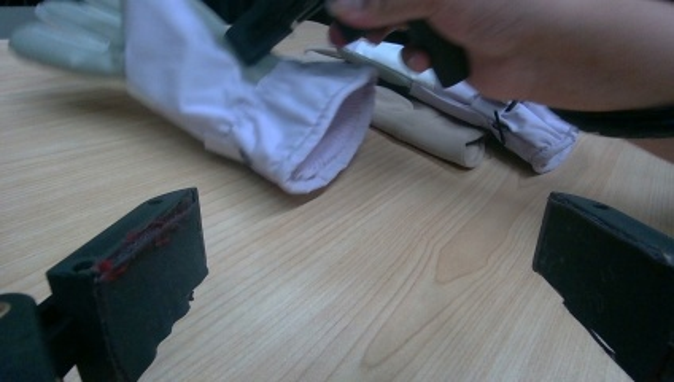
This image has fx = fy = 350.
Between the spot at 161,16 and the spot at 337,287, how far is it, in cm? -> 20.1 cm
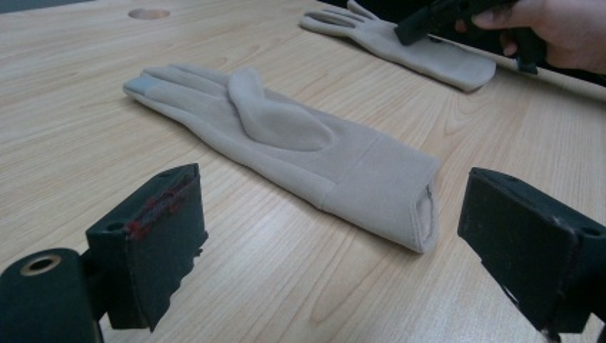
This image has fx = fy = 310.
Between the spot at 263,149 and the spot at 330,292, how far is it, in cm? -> 10.7 cm
